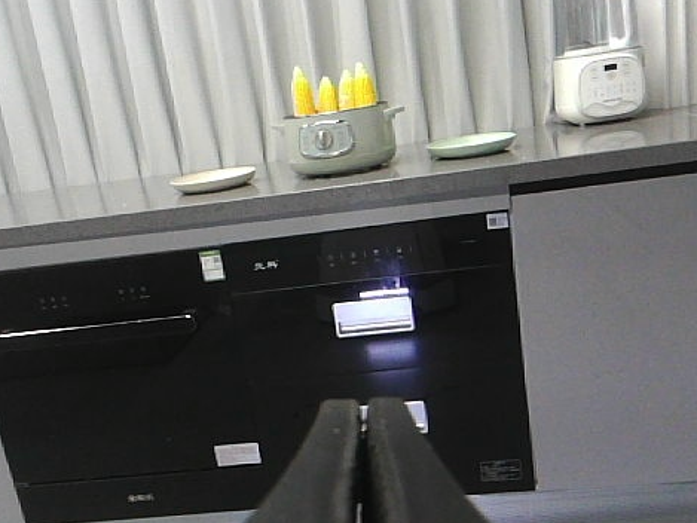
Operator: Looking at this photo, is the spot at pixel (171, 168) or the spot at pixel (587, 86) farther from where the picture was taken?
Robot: the spot at pixel (171, 168)
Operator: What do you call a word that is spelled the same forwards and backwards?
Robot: A word that reads the same in both directions is called a palindrome.
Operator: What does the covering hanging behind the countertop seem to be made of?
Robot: It seems to be made of pale fabric hanging in folds.
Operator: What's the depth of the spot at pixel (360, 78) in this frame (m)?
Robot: 1.65 m
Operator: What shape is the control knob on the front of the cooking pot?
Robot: Round
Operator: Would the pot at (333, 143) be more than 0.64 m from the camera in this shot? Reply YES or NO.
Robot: YES
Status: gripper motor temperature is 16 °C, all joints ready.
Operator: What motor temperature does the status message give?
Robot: 16 °C
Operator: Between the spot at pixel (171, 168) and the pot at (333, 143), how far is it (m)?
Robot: 0.79 m
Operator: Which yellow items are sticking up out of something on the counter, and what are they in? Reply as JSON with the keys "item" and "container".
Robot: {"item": "corn cobs", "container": "grey-green pot"}
